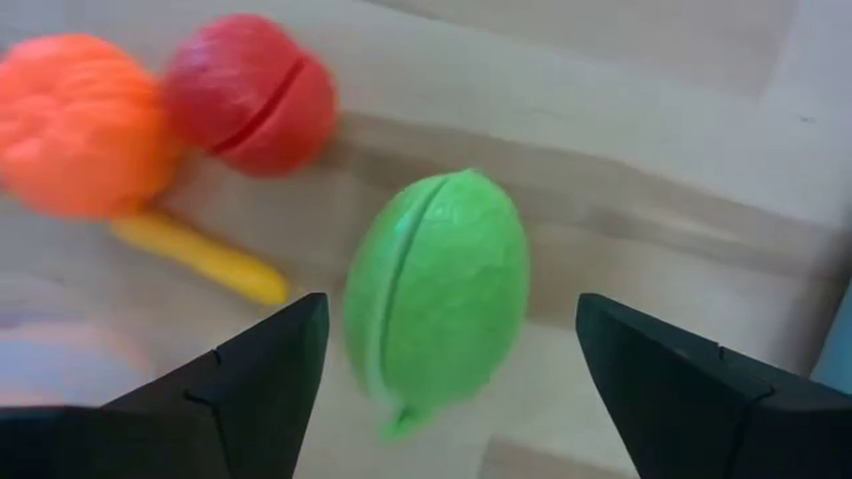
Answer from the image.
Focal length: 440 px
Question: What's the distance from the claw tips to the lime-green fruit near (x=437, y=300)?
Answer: I'd put it at 0.9 centimetres.

